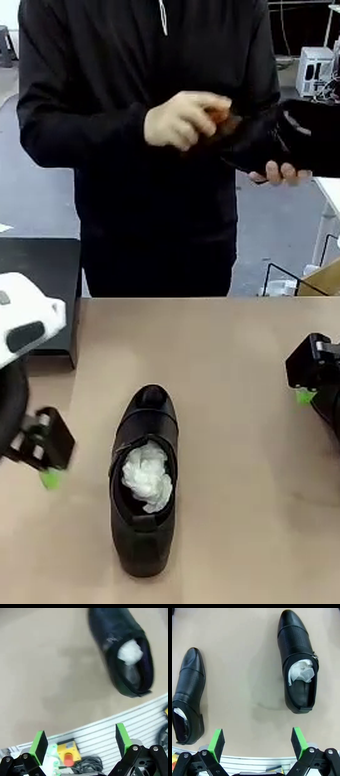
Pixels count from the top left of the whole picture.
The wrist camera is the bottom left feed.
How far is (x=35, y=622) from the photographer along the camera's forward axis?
0.244m

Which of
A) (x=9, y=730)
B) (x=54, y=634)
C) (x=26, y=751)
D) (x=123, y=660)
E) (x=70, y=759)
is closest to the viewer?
(x=26, y=751)

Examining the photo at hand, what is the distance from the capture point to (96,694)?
0.303 metres

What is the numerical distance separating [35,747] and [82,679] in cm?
20.7

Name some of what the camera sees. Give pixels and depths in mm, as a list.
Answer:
- shoe (123, 654): 211 mm

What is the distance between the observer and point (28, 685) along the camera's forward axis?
279 millimetres

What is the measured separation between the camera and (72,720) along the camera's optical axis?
12.33 inches

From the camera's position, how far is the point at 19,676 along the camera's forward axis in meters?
0.271

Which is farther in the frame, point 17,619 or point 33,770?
point 17,619

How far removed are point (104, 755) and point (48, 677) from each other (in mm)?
444

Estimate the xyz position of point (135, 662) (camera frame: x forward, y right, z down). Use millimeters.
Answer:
(227, 100, -57)

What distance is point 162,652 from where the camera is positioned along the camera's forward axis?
0.293m

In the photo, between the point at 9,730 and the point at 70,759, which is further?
the point at 70,759

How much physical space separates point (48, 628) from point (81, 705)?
19.7 cm

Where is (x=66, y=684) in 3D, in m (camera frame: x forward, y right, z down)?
(0.288, -0.040, -0.018)

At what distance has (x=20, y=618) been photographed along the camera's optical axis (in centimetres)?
23.6

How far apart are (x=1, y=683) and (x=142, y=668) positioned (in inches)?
12.65

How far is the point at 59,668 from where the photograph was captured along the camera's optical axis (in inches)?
10.92
